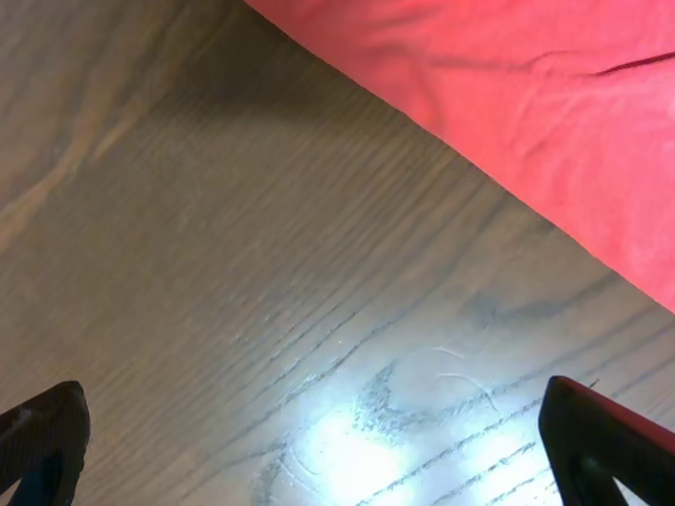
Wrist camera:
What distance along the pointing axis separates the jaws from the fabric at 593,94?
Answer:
5.9 inches.
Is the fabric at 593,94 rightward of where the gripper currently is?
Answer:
Yes.
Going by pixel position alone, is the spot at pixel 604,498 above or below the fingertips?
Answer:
Below.
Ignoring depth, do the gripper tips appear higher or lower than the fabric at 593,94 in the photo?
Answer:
Lower.
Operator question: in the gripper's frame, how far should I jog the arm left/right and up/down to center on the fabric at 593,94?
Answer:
5.1 inches right, then 1.9 inches up.
